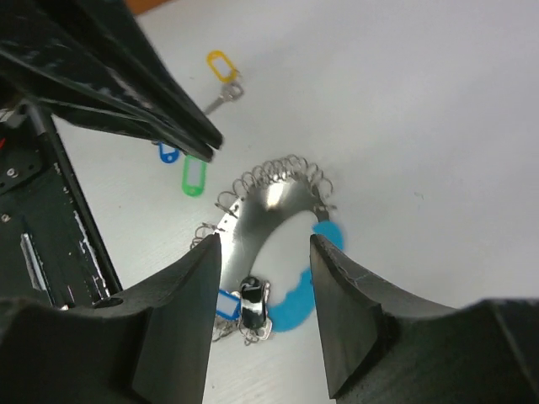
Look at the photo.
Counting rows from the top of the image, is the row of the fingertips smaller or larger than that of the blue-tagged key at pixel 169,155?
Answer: larger
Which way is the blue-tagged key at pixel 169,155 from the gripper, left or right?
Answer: left
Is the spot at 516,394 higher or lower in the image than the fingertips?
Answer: lower
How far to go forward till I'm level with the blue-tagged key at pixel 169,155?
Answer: 19.1 centimeters
